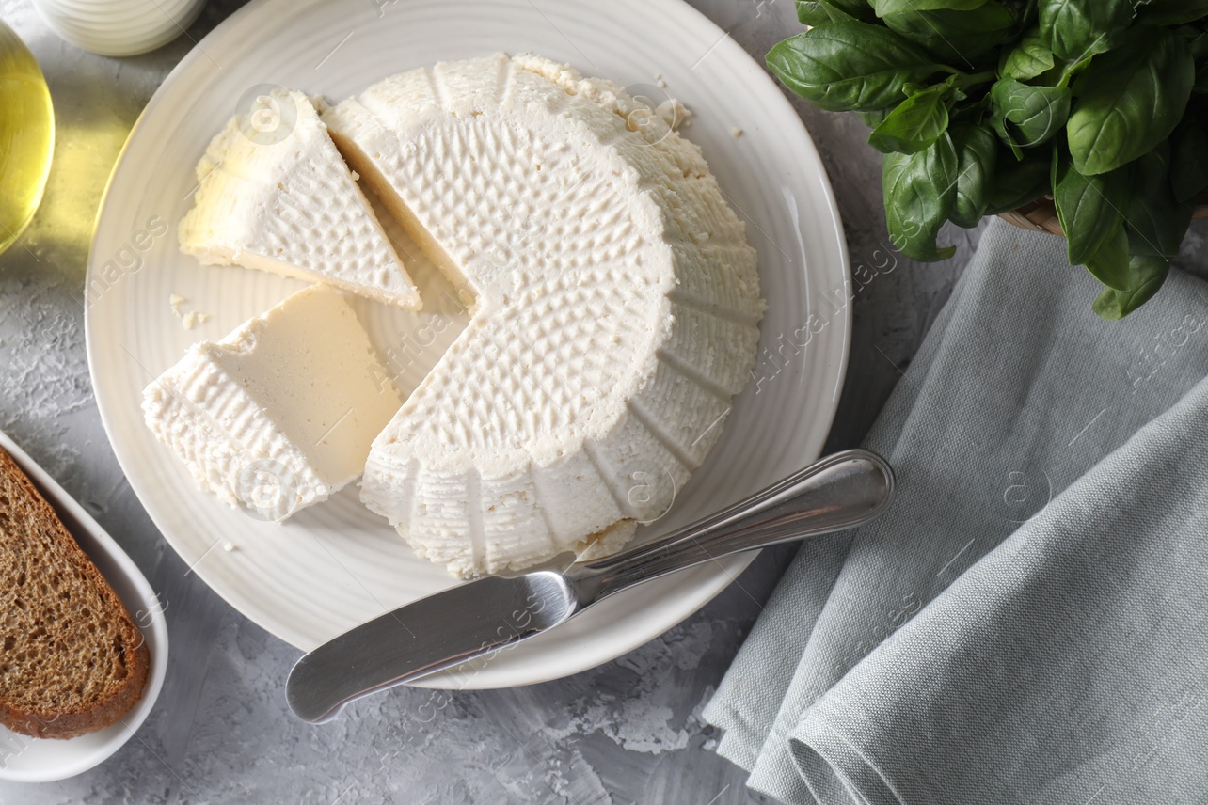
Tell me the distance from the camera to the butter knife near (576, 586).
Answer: 467 millimeters
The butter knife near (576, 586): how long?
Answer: 202 millimeters
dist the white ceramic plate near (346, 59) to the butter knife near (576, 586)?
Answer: 191 millimeters
